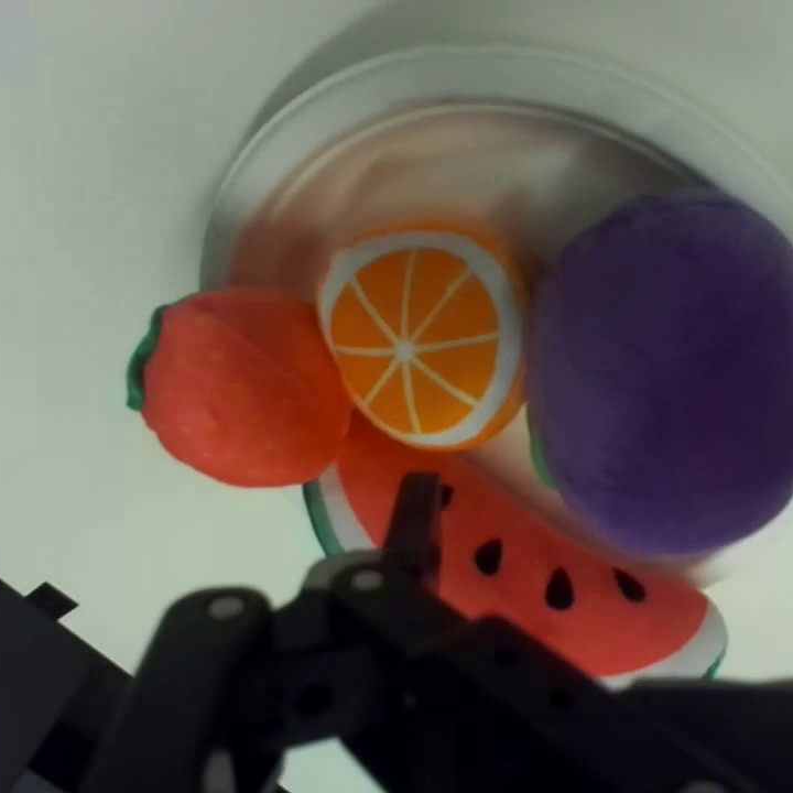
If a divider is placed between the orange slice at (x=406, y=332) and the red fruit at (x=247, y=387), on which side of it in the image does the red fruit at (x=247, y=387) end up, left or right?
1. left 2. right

1

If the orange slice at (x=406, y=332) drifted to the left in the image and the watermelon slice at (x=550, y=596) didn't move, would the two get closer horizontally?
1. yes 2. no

2

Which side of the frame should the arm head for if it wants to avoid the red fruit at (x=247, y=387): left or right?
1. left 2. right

2

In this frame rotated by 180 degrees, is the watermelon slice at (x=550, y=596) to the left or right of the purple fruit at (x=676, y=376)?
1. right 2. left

1

